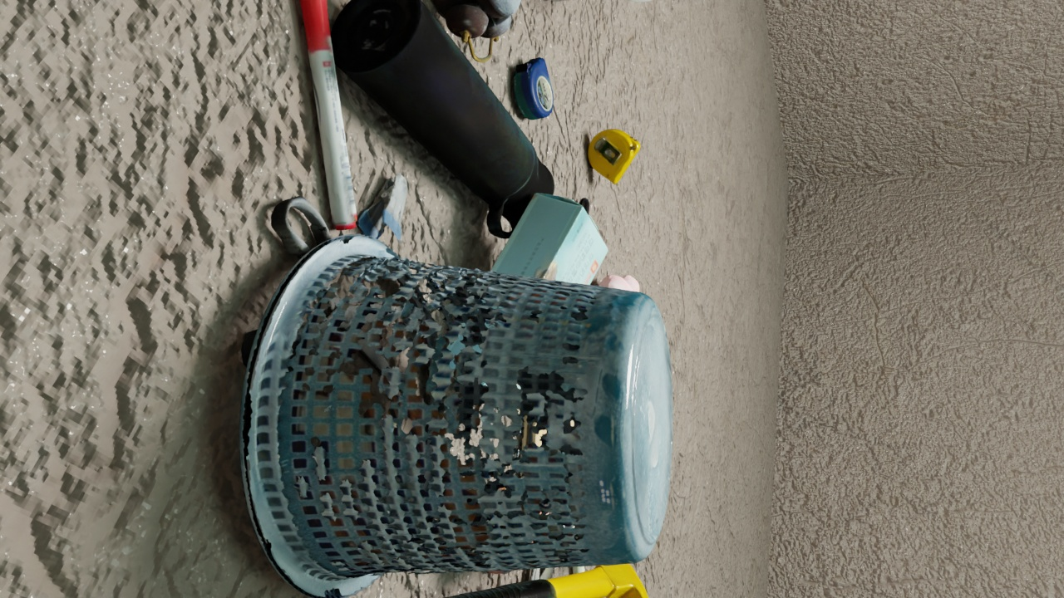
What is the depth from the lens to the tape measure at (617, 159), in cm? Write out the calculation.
Edge pixels: (623, 131), (596, 172)
Real size parallel to the image plane ≈ 6.0 cm
Apparent size = √((623 - 596)² + (172 - 131)²) = 49 px
Focal length ≈ 760 px
Distance from the camera = focal length · real size / apparent size = 760 · 6.0 / 49 = 93.1 cm
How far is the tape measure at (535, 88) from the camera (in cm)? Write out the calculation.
Edge pixels: (529, 60), (540, 119)
Real size parallel to the image plane ≈ 5.9 cm
Apparent size = √((540 - 529)² + (119 - 60)²) = 60 px
Distance from the camera = focal length · real size / apparent size = 760 · 5.9 / 60 = 74.7 cm
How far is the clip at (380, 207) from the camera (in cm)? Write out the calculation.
Edge pixels: (398, 174), (397, 239)
Real size parallel to the image plane ≈ 4.5 cm
Apparent size = √((398 - 397)² + (239 - 174)²) = 65 px
Distance from the camera = focal length · real size / apparent size = 760 · 4.5 / 65 = 52.6 cm
